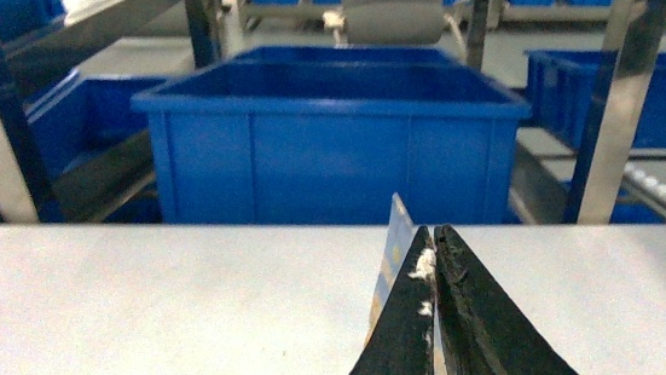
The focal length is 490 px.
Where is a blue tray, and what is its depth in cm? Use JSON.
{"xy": [261, 142], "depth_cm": 57.3}
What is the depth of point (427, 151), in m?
0.587
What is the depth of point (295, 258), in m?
0.492
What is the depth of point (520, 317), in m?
0.074
